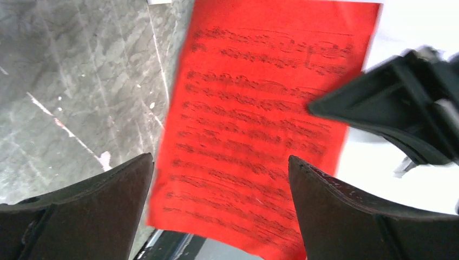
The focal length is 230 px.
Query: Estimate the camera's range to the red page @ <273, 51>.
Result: 9.8 in.
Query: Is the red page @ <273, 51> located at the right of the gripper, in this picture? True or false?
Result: True.
